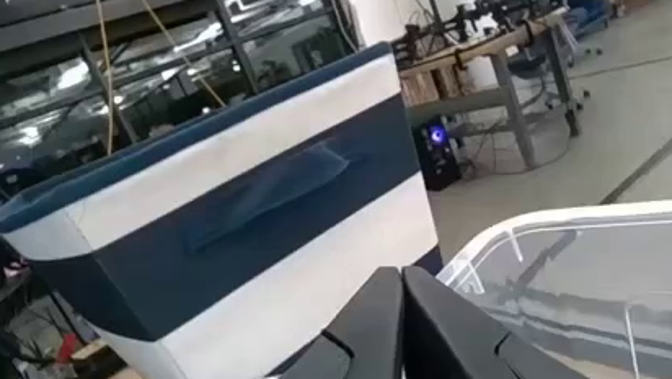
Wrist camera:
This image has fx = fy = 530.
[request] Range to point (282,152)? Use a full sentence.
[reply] The depth at point (282,152) is 0.36 m.
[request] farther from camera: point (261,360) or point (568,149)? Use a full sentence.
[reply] Of the pair point (261,360) and point (568,149), the one farther out is point (568,149).
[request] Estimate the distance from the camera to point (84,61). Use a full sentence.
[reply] The z-distance from the camera to point (84,61) is 4.09 m.
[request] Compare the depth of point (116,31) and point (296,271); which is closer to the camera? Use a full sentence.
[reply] Between point (116,31) and point (296,271), the one more in the foreground is point (296,271).
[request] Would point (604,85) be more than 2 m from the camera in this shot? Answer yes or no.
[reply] Yes
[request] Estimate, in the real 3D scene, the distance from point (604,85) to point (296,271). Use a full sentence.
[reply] The distance separating point (604,85) and point (296,271) is roughly 4.61 m.
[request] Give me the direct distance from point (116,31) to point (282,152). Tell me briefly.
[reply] Straight-line distance, point (116,31) to point (282,152): 4.29 m.
